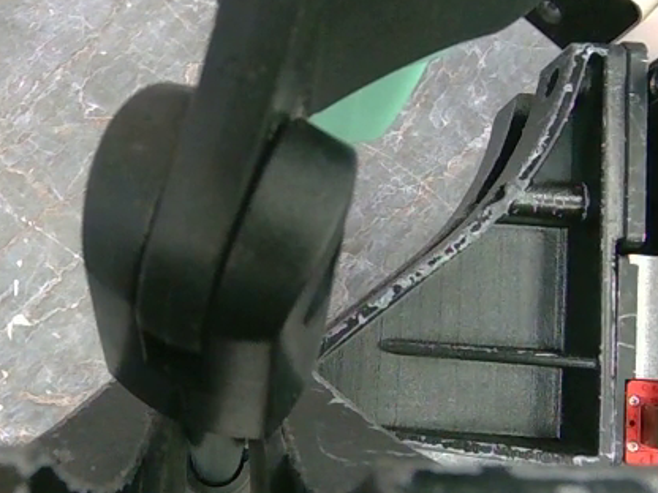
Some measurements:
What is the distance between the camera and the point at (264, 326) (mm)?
67 mm

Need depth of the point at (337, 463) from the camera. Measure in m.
0.072 m

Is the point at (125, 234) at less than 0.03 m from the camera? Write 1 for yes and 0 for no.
0

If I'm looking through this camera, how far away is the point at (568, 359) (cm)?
16.9 cm

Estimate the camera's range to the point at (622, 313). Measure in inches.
6.5 in

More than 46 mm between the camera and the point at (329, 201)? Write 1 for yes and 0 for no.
1

